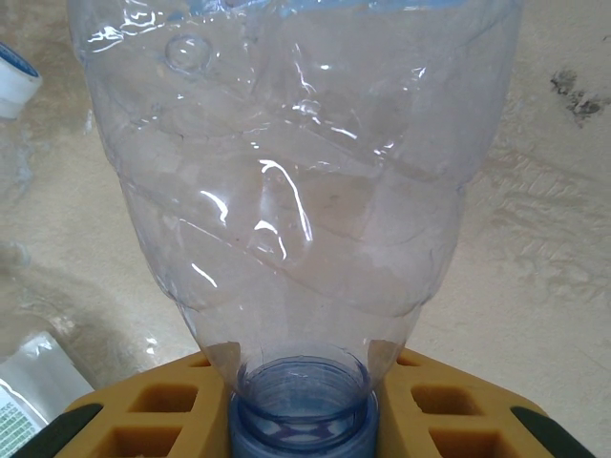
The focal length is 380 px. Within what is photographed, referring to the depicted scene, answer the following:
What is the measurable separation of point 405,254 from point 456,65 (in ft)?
0.31

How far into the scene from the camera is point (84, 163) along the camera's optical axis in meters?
0.19

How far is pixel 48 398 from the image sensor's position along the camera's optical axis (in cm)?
16.4

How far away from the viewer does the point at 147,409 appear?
69 millimetres

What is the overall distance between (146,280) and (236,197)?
6.5 centimetres

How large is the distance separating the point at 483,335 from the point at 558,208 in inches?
2.95

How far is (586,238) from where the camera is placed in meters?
0.19

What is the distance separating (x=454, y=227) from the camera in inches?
7.46

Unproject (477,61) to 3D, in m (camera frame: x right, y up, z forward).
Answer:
(0.085, 0.081, 0.183)

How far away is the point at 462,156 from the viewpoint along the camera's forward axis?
185 millimetres

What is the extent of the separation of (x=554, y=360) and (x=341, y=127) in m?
0.16

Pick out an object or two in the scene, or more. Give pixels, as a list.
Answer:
- clear bottle (296,172)

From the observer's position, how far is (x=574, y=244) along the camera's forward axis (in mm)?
190

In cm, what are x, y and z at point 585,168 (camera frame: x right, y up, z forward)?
(14.2, 2.9, 18.7)

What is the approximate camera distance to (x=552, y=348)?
0.637ft
